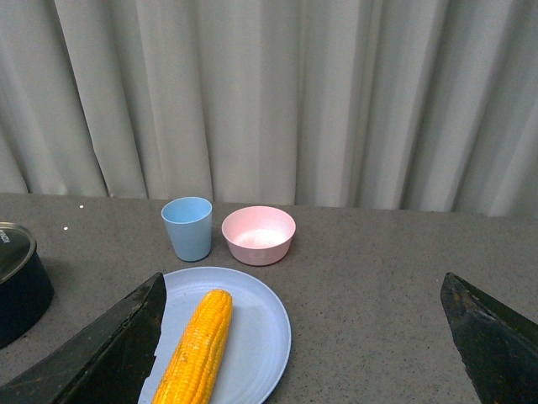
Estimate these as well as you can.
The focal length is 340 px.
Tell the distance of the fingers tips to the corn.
approx. 11.2 in
